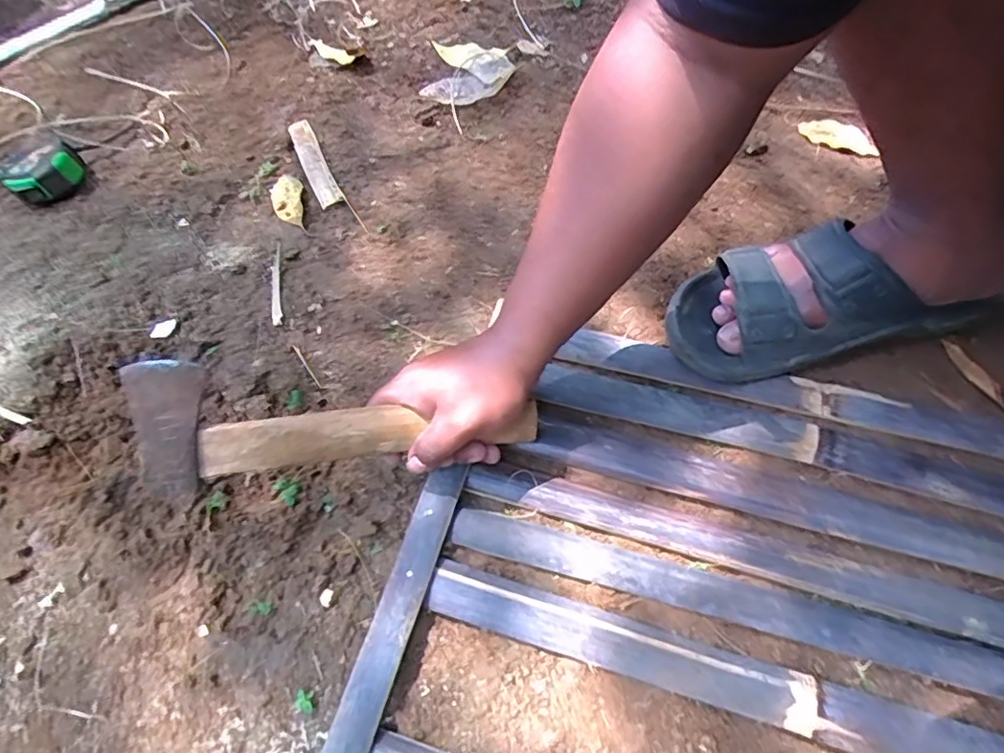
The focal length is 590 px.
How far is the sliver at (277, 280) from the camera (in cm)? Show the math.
Edges: (276, 246), (279, 326)
Actual size ≈ 7.9 cm
Apparent size = √((279 - 276)² + (326 - 246)²) = 80 px
Distance = focal length · actual size / apparent size = 590 · 7.9 / 80 = 58.3 cm
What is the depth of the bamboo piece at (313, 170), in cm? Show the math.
Edges: (295, 122), (333, 205)
Actual size ≈ 10.3 cm
Apparent size = √((333 - 295)² + (205 - 122)²) = 91 px
Distance = focal length · actual size / apparent size = 590 · 10.3 / 91 = 66.8 cm
